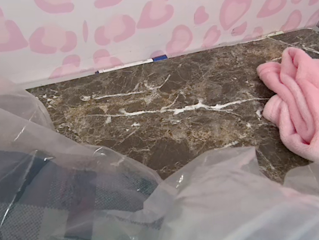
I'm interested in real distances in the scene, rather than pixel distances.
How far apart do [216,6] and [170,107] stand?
0.230 meters

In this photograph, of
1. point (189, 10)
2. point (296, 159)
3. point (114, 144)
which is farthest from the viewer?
point (189, 10)

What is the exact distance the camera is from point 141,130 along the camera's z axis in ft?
1.415

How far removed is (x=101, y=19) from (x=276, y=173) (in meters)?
0.349

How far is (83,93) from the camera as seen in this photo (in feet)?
1.519

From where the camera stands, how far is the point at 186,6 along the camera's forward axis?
1.766ft

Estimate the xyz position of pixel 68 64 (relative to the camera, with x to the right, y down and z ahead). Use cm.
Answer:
(-16.3, -9.2, 49.9)

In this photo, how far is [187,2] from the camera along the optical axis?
21.06 inches

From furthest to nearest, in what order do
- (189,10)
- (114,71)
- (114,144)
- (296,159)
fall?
(189,10) → (114,71) → (296,159) → (114,144)

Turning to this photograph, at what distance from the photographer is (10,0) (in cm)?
39.1

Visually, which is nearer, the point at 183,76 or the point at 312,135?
the point at 312,135

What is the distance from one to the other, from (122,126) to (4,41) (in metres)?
0.217

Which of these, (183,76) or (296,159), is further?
(183,76)

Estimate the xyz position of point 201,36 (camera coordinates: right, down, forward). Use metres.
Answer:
(0.084, -0.160, 0.604)

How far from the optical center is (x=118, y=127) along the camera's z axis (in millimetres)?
430

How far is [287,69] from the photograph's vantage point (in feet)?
1.661

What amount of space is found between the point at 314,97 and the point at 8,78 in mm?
478

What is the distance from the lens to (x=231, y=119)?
474mm

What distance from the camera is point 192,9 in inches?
21.65

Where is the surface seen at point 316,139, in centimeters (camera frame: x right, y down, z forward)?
(20.7, 2.5, 40.4)

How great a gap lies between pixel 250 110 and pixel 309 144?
10.1cm

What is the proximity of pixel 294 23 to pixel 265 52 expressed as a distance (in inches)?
6.47

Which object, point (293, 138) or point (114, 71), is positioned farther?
point (114, 71)
